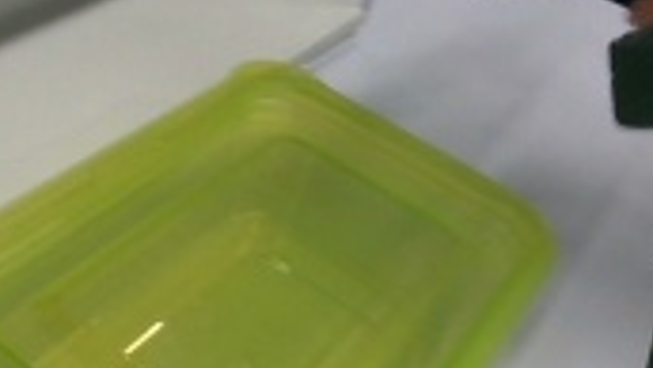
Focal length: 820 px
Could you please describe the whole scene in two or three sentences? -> A see-through yellow-green container with rounded corners takes up much of the view, with small bright reflections inside it. It rests on a pale, whitish-grey surface, with a white flat area behind it at the upper left. A dark object is partly visible at the upper right edge, and the image is rather blurry.
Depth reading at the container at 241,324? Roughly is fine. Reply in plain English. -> The camera is 244 mm from the container at 241,324.
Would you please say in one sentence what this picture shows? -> The picture shows a blurry close-up of a translucent yellow-green plastic container on a pale surface.
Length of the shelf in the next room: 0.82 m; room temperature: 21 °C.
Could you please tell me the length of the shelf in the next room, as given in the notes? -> The shelf in the next room is 0.82 m long.
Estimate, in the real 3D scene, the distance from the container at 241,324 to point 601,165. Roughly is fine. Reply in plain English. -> Somewhere around 202 mm.
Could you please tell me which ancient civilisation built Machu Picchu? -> The Inca civilisation.
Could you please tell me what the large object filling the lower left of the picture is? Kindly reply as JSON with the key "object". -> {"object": "translucent yellow-green plastic container"}
